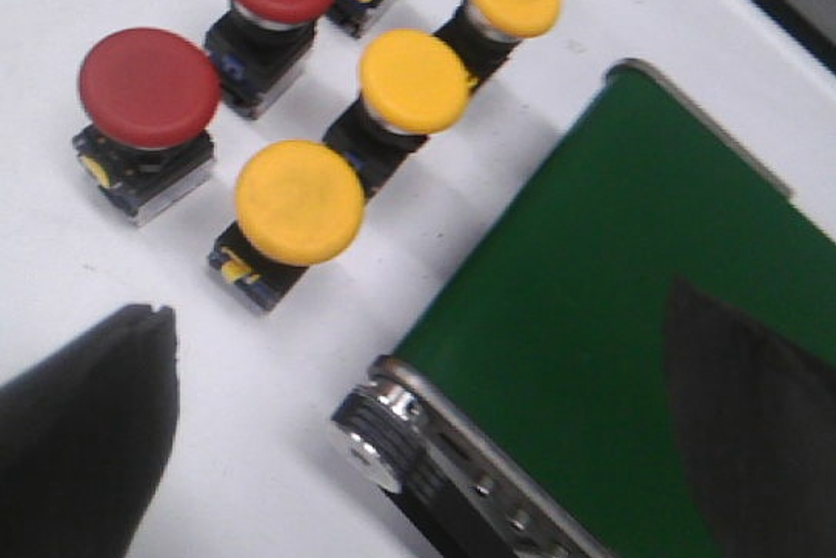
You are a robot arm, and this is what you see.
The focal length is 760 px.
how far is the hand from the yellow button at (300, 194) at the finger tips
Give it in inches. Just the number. 4.5
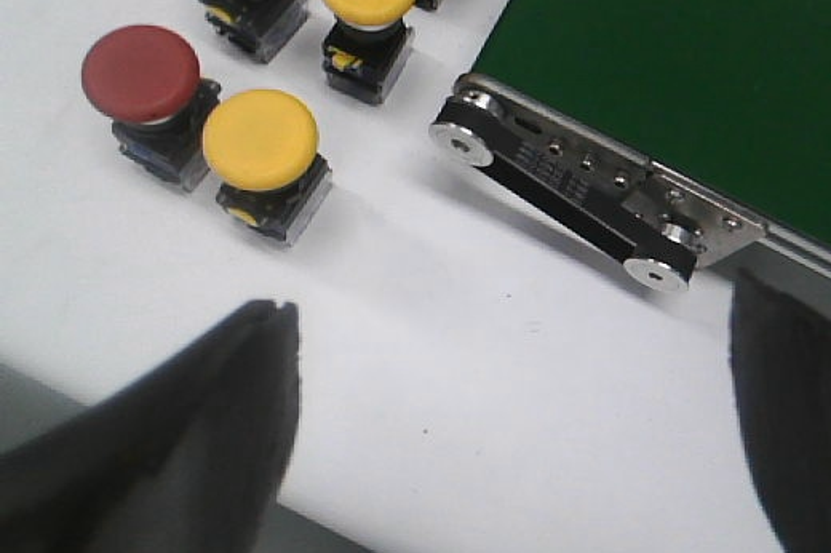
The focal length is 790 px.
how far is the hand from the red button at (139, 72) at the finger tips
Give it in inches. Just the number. 8.6
